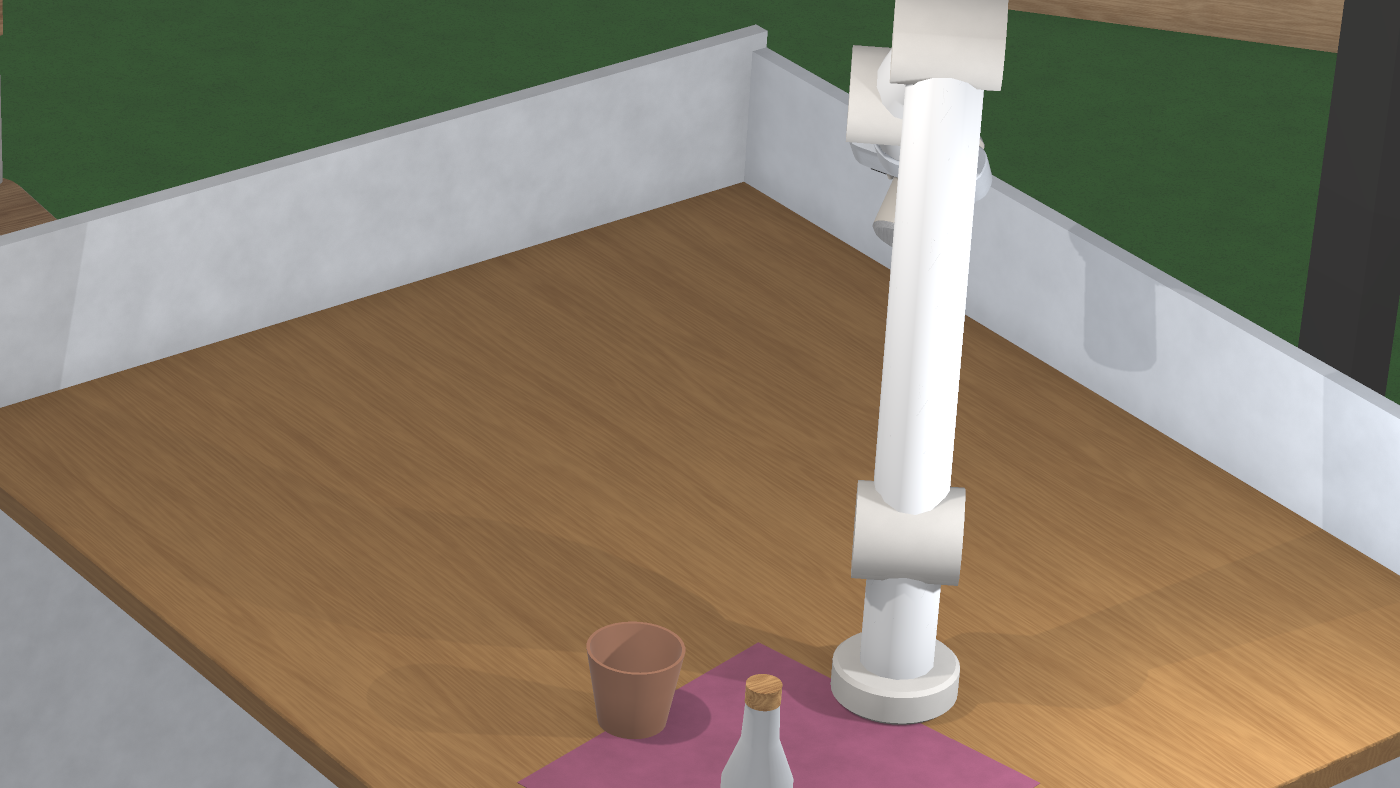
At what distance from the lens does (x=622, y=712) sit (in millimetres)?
4001

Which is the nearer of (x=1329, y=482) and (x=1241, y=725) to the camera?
(x=1241, y=725)

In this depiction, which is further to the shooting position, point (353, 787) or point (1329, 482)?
point (1329, 482)

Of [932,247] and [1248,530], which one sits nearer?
[932,247]

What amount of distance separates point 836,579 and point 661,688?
343mm

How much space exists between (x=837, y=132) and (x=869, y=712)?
98.4cm

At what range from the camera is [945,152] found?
3.891 metres

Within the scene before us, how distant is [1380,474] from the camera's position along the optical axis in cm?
432.7

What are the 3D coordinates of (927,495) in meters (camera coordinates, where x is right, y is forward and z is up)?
(0.201, 3.986, -0.090)

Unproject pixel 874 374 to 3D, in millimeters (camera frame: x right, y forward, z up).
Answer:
(180, 4642, 20)

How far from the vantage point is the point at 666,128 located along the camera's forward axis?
4909 mm

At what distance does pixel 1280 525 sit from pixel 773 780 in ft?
2.943

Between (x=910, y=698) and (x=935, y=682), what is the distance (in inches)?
1.25

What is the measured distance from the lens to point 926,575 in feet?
13.132

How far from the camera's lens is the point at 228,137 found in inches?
263.54

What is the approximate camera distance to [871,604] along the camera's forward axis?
404.4 cm

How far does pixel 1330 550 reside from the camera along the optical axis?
14.364ft

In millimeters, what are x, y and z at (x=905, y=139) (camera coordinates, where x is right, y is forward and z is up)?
(178, 3909, 221)

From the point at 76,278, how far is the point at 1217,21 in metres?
3.119

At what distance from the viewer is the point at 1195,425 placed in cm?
452.3

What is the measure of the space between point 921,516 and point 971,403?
0.625 meters
